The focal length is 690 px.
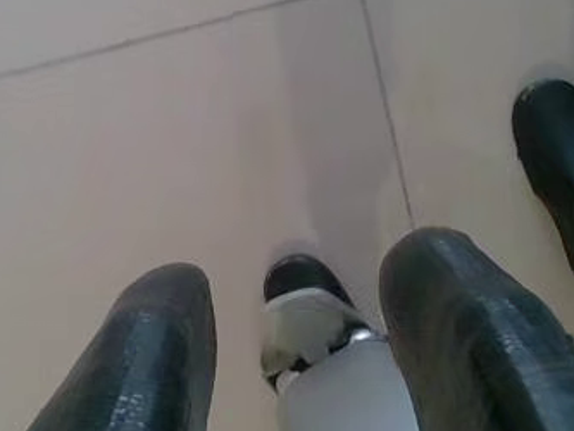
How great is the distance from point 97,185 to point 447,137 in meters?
0.33

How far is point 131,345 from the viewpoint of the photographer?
0.07 m

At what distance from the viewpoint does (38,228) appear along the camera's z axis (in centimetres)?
64.2

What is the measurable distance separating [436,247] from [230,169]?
0.56 meters

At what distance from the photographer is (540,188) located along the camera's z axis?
2.197ft

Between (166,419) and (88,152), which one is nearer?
(166,419)

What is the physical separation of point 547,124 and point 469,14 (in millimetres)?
124

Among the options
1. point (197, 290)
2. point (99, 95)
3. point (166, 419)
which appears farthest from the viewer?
point (99, 95)

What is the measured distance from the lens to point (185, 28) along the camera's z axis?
0.63 m

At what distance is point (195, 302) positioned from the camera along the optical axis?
86 millimetres

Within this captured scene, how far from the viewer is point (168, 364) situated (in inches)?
2.71

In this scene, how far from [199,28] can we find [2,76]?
0.616 ft

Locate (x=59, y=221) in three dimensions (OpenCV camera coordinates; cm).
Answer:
(-21.7, 0.7, 64.3)

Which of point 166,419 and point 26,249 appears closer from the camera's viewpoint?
point 166,419

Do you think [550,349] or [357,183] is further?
[357,183]

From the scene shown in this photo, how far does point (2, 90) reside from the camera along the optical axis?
621 millimetres

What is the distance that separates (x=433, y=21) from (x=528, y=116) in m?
0.13

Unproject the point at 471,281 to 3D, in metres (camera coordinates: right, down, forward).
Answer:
(0.021, 0.008, 0.080)

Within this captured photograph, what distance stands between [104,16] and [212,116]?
0.14 meters

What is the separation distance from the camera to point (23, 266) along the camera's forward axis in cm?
64.5

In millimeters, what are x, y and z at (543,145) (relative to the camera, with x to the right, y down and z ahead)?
(235, -64, 655)

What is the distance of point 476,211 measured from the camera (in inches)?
26.53

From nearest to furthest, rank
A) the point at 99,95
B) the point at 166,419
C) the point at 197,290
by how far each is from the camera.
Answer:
the point at 166,419, the point at 197,290, the point at 99,95
